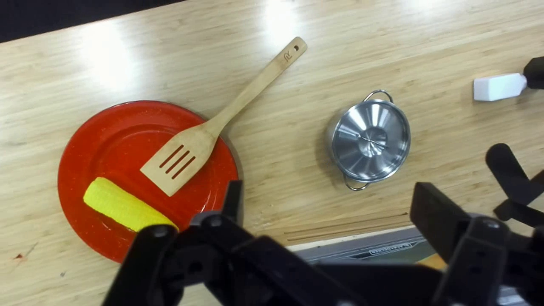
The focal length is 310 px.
In this picture, how far from the camera is the spot at pixel (x=203, y=67)? [cm]
Roughly 45.3 cm.
Say how much deeper the spot at pixel (x=417, y=147) sits than the spot at pixel (x=65, y=31). [cm]
The gap is 10.3 cm.
For the spot at pixel (x=50, y=101) and the spot at pixel (x=466, y=139), whose distance to the camera is larger?
the spot at pixel (x=466, y=139)
Q: distance between the spot at pixel (x=466, y=139) and the spot at pixel (x=249, y=106)? [cm]
My estimate is 37.5 cm.
how far is it the spot at pixel (x=417, y=147) to the spot at pixel (x=50, y=101)
[cm]
~56.5 cm
What's the z-distance of the spot at pixel (x=249, y=106) from the camera? [cm]
It's 47.4 cm away.
So is the spot at pixel (x=266, y=176) further from the camera than 100 cm, would you say?
No
